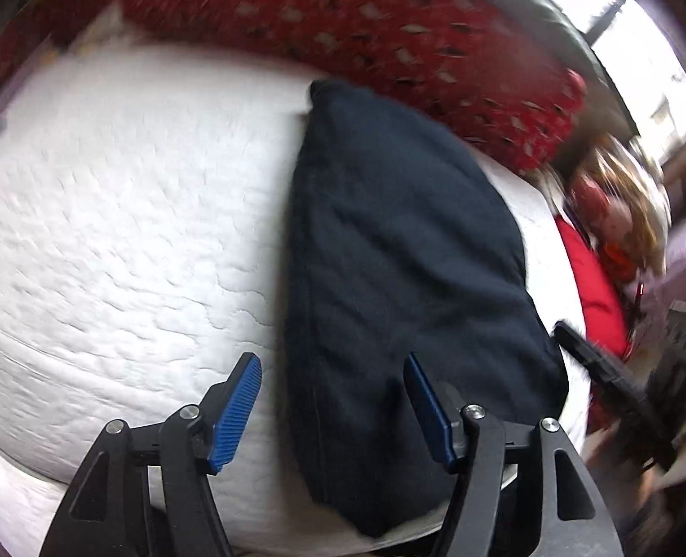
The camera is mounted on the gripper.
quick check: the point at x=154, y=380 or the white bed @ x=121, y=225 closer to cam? the point at x=154, y=380
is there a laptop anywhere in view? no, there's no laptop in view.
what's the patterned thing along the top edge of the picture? it's a red fabric item with a small light and dark pattern, maybe a cushion or headboard.
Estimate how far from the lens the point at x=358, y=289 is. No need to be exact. 0.13 meters
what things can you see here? there's a folded dark cloth, a white quilted mattress, red patterned fabric, a plastic bag with stuff in it, and black gripper fingers with blue pads.
